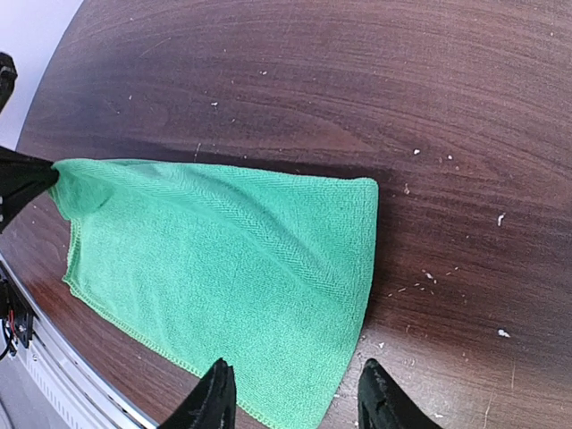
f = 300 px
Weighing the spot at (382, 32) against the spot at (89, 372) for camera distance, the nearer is the spot at (382, 32).
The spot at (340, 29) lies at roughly 8 inches from the camera.
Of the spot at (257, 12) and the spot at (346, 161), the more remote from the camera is the spot at (257, 12).
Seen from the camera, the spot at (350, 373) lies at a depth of 7 inches.
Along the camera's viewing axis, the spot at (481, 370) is 6 inches out.
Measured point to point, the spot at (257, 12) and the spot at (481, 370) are 13 inches apart.
